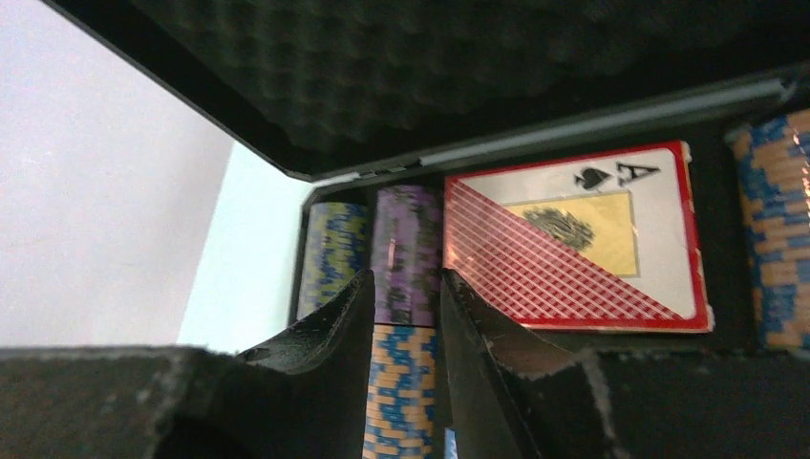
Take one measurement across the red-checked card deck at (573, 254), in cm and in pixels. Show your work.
True size ≈ 6.5 cm
Edges: (560, 160), (584, 329)
Size in pixels = √((584 − 560)² + (329 − 160)²) = 171 px
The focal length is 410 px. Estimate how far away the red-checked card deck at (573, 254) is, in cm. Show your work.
Distance = focal length × true size ÷ size in pixels = 410 × 6.5 ÷ 171 = 15.6 cm
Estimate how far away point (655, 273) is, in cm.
13.6
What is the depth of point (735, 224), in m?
0.134
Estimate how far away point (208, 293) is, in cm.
41.0
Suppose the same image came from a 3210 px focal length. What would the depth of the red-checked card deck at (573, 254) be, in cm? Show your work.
Distance = focal length × true size ÷ size in pixels = 3210 × 6.5 ÷ 171 = 122.0 cm
